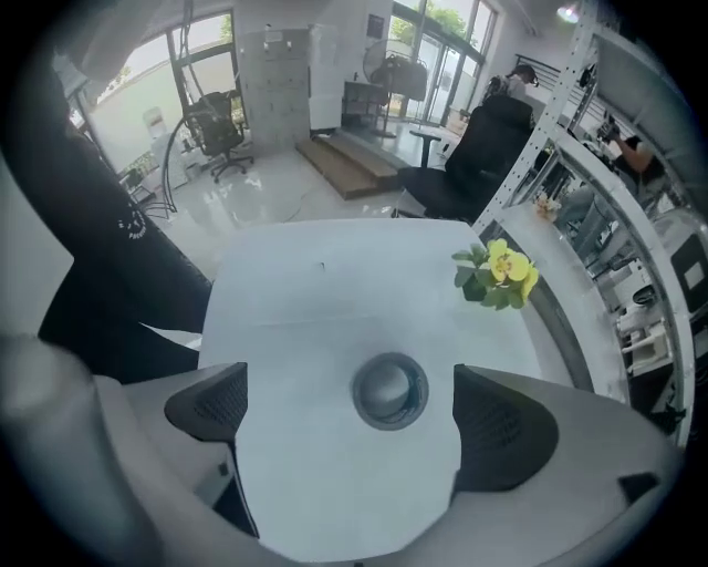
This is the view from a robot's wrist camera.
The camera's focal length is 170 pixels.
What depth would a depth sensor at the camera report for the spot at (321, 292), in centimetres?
26.2 cm
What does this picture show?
A fisheye view from a gripper over a white table with a round container and a small yellow-flowered plant, in a bright workspace with chairs, shelving, a fan and people in the background.
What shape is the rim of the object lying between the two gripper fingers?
Round, like a circle
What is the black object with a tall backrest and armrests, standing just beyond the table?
It is an office chair.
